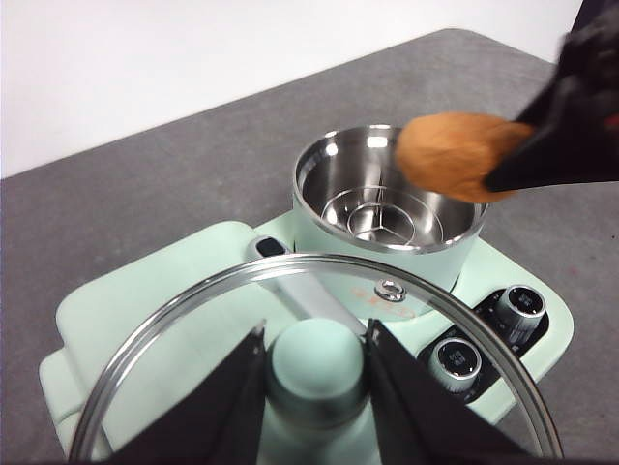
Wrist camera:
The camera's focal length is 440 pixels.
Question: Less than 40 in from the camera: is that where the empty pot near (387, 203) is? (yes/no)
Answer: Yes

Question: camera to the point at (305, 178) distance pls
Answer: 37.0 cm

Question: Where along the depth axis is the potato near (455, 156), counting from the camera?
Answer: 24.7 cm

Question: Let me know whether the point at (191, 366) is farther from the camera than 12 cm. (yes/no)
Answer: Yes

